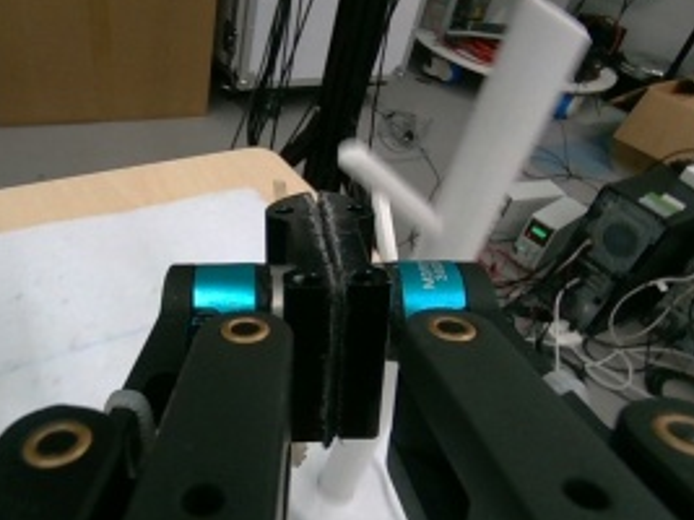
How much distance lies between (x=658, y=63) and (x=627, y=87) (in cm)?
31.4

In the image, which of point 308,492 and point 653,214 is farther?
point 653,214

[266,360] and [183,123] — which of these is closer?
[266,360]

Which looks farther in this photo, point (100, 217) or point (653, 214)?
point (653, 214)

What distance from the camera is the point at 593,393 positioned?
55.32 inches

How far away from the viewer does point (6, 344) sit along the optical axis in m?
0.326

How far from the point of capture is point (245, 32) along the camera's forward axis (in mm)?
1857

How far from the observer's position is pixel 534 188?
5.808ft

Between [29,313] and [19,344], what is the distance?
2.8cm

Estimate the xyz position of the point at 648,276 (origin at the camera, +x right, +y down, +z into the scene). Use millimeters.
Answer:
(722, 43, 1474)

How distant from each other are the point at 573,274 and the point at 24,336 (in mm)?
1436

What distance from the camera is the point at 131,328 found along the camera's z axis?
0.362 metres

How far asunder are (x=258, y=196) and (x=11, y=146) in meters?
1.427

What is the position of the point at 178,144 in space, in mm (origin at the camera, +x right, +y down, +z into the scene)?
(-552, -378, 1799)

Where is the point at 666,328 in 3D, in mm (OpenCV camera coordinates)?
(818, 180, 1577)

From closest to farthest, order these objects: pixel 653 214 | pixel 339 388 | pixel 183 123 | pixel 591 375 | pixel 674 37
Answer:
pixel 339 388 → pixel 653 214 → pixel 591 375 → pixel 183 123 → pixel 674 37

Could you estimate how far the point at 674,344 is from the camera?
1.575 meters

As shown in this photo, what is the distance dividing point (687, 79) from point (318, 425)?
2.879 m

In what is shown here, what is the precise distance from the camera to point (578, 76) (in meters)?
2.818

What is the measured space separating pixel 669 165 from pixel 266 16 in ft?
4.074

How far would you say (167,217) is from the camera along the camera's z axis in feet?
1.515

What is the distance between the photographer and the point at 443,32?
2.708 m

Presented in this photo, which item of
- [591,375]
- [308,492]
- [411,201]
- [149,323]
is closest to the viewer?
[411,201]
